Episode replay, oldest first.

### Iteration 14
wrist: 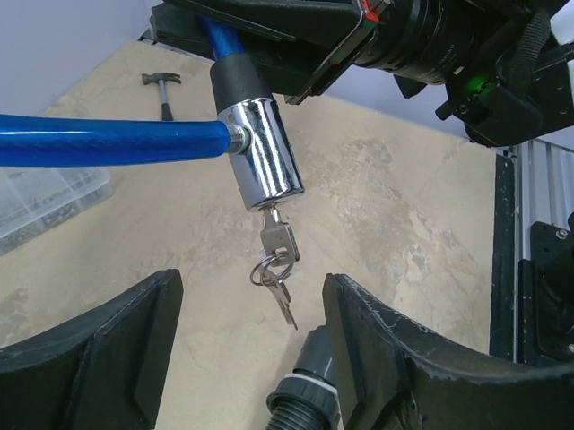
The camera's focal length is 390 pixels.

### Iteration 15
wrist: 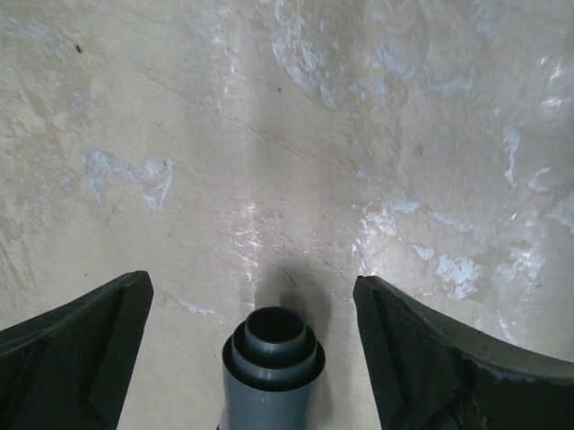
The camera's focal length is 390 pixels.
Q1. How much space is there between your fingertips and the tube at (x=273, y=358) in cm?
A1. 5.3 centimetres

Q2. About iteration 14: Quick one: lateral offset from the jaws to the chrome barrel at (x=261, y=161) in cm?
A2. 0.4 centimetres to the right

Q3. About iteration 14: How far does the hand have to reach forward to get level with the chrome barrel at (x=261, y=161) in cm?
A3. 3.1 centimetres

